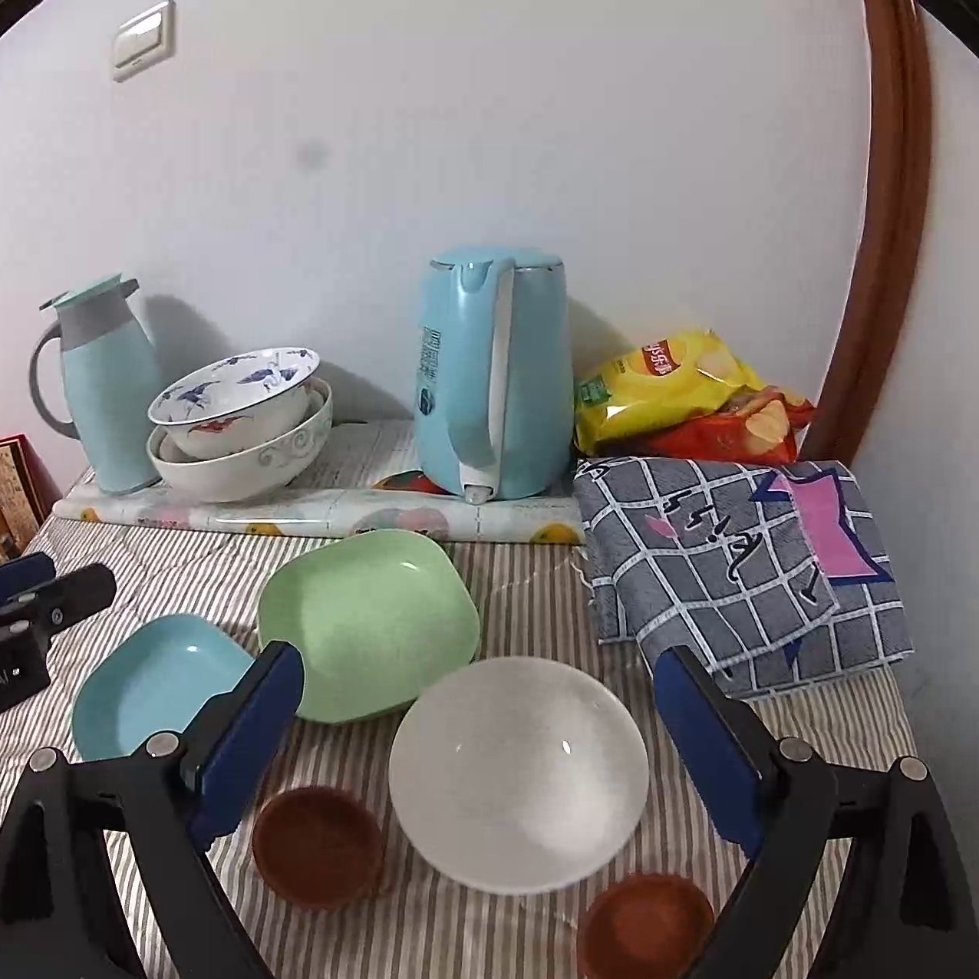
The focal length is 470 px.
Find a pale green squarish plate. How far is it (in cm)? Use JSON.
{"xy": [377, 611], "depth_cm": 33.5}
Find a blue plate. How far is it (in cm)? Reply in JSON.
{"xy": [159, 677], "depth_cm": 27.2}
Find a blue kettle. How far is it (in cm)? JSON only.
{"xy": [479, 317], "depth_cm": 27.0}
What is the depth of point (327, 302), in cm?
44.4
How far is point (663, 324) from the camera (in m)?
0.446
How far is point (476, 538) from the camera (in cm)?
37.0
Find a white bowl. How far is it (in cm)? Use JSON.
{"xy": [517, 767], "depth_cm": 23.5}
